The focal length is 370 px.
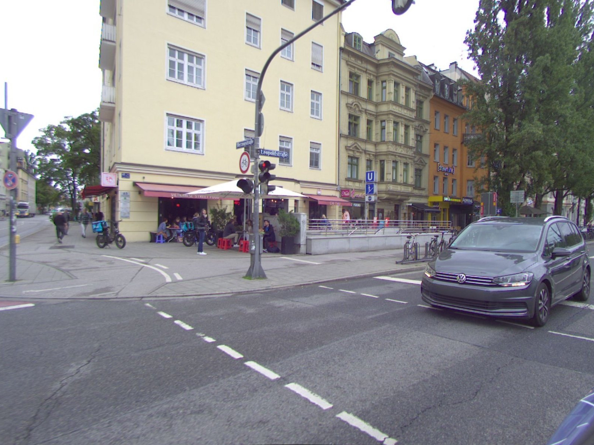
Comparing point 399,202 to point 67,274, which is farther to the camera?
point 399,202

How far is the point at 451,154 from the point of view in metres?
40.5

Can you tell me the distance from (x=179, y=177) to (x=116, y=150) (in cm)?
427

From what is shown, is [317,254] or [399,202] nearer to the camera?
[317,254]

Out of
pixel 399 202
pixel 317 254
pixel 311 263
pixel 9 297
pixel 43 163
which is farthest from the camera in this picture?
pixel 43 163

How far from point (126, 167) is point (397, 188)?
2197cm

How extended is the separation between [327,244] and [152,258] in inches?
269

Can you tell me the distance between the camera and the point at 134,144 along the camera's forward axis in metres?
18.9

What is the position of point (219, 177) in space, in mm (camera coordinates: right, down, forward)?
(-4617, -2589, 21913)

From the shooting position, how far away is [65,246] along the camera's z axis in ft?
54.6

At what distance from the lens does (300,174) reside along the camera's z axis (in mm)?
26298

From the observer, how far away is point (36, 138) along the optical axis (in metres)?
57.8

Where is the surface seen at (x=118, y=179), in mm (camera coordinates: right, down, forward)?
(-9010, -2093, 18550)

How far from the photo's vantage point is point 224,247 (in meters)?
16.5

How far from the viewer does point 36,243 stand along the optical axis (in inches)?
705

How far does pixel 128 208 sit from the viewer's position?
61.4ft

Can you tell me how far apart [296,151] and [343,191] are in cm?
525

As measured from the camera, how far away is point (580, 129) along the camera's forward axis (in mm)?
35051

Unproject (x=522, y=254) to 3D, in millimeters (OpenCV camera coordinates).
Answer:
(3470, 480, 5682)

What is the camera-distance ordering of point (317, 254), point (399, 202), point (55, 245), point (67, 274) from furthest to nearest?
point (399, 202) > point (55, 245) > point (317, 254) > point (67, 274)

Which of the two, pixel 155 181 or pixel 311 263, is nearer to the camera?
pixel 311 263

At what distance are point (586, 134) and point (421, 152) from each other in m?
15.5

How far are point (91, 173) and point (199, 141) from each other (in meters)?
37.8
